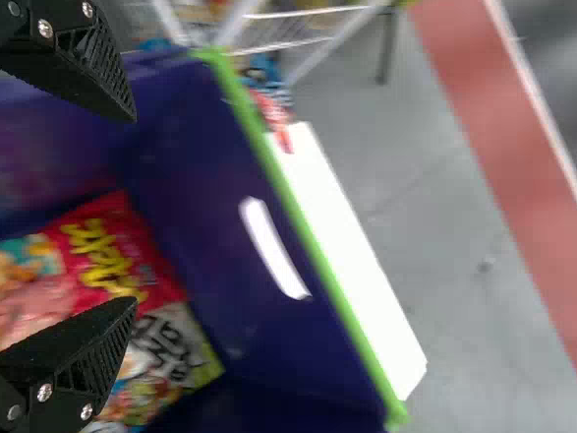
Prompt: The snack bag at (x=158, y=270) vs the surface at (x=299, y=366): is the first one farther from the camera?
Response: Yes.

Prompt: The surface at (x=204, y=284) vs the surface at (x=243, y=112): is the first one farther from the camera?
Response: Yes.

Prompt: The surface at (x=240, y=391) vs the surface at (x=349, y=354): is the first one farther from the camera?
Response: Yes.

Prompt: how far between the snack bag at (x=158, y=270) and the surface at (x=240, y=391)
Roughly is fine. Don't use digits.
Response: Nineteen centimetres.

